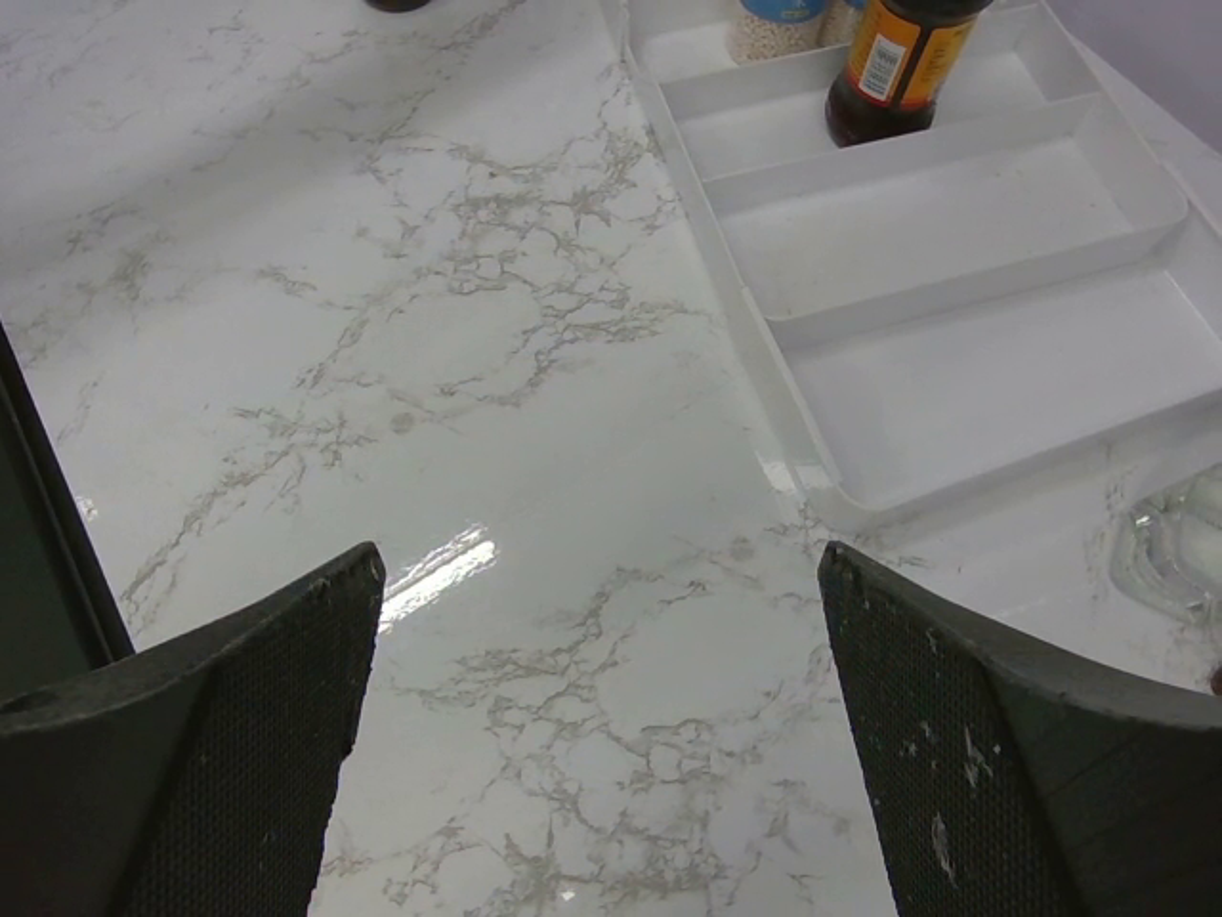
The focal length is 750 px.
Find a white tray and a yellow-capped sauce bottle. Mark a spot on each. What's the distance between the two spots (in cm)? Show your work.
White tray: at (974, 297), depth ≈ 42.4 cm
Yellow-capped sauce bottle: at (909, 42), depth ≈ 39.3 cm
Gap in the image plane ≈ 13.8 cm
Depth gap = 42.4 − 39.3 = 3.1 cm
Distance = √(gap in the image plane² + depth gap²) = √(13.8² + 3.1²) = 14.1 cm
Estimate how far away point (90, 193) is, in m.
0.47
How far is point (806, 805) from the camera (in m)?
0.34
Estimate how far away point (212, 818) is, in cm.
8.6
